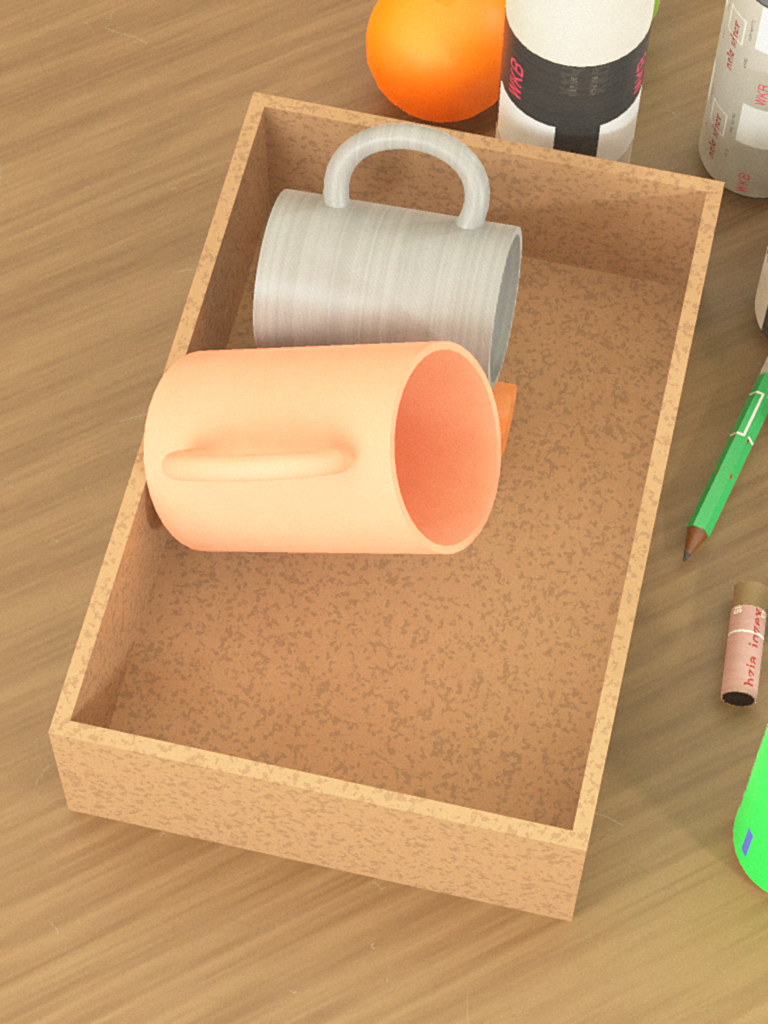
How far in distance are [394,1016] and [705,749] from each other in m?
0.165

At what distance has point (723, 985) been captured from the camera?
0.974 metres

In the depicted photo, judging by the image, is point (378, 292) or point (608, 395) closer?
point (378, 292)

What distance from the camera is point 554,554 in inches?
41.63

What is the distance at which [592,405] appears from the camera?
3.581 ft

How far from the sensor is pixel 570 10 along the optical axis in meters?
1.012

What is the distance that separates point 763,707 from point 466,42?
316mm

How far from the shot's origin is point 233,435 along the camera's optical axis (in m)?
0.966

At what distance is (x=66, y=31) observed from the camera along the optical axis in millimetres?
1189

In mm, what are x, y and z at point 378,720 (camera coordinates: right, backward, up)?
(-2, -1021, -83)

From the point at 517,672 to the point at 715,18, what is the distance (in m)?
0.351

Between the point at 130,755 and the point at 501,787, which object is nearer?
the point at 130,755

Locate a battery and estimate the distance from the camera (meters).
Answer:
(745, 643), 1.026 meters

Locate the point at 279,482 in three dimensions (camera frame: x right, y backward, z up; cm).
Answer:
(-3.9, -95.7, 1.1)

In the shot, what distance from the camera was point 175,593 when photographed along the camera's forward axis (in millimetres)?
1048

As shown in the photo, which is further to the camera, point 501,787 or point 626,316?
point 626,316

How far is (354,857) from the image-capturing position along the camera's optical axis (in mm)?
979

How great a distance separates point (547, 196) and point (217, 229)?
143mm
